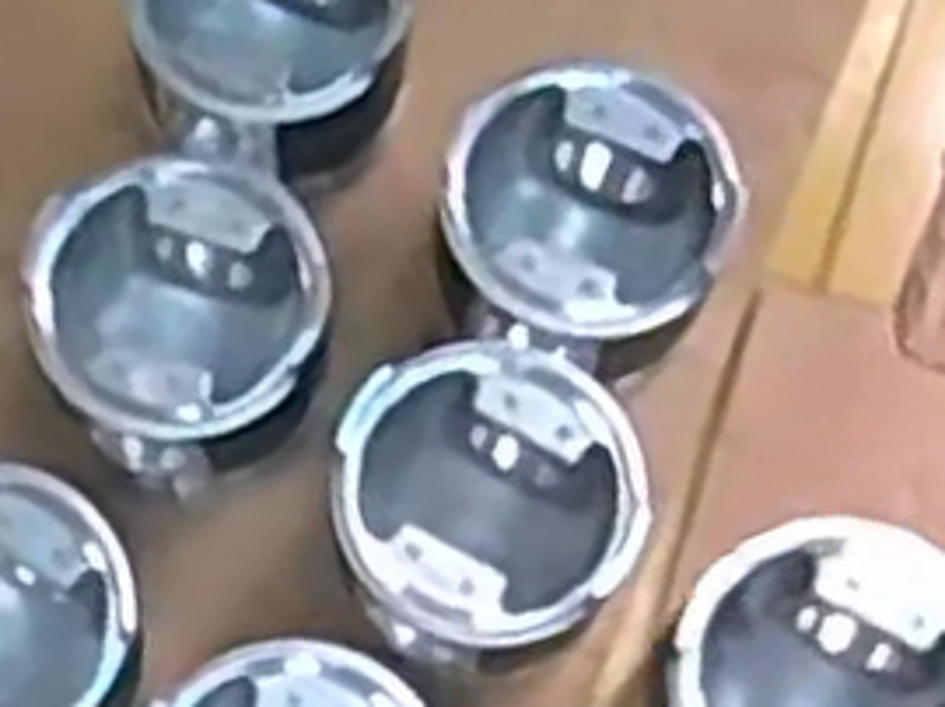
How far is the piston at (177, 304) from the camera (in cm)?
76.4
